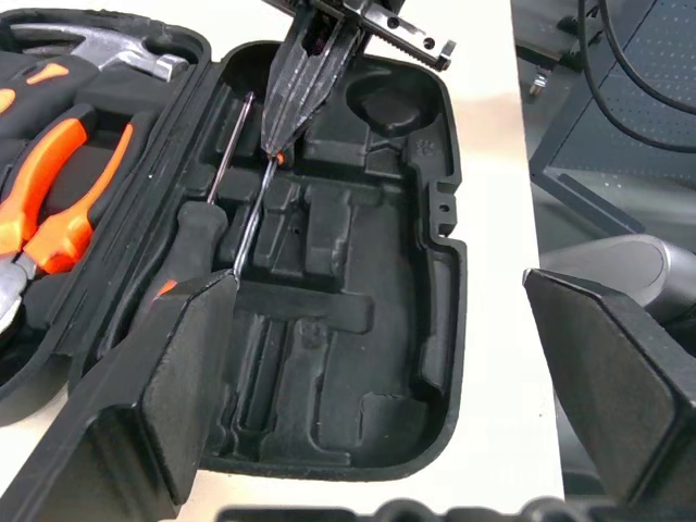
Query: Compute the norm of the vector from the surface at <139, 498> to the surface at <251, 61>. Use cm.
Result: Around 26.1 centimetres.
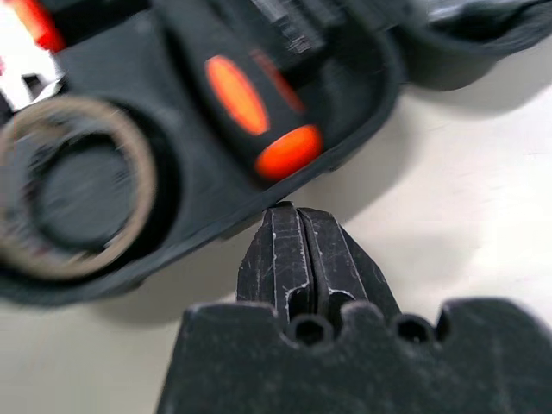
Query: Compute the norm of the vector from the surface at <379, 21> to the surface at <114, 213>. Use cm.
Result: Around 10.7 centimetres.
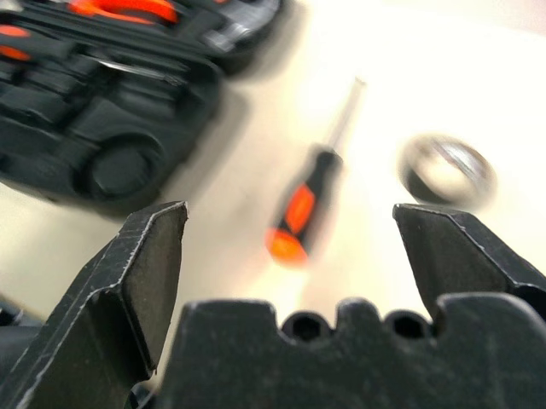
Query: Compute the norm of the vector from the surface at <331, 169> to the surface at <171, 116>. Use cm.
Result: Around 12.0 centimetres.
